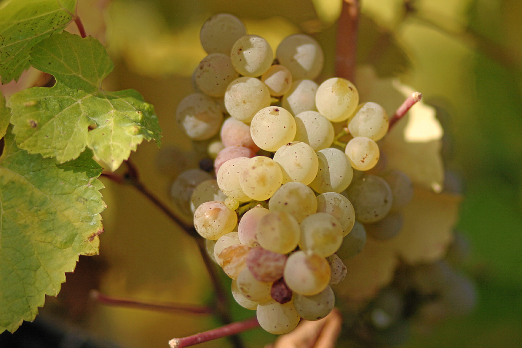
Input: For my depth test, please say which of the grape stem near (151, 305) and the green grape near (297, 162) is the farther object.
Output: the grape stem
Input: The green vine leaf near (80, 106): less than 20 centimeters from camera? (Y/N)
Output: Y
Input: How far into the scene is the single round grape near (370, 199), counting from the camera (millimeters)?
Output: 148 millimeters
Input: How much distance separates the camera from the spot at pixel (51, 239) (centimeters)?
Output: 14.3 centimeters
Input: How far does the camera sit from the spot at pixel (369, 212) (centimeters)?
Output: 14.9 centimeters
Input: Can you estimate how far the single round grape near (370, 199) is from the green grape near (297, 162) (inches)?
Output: 1.2 inches
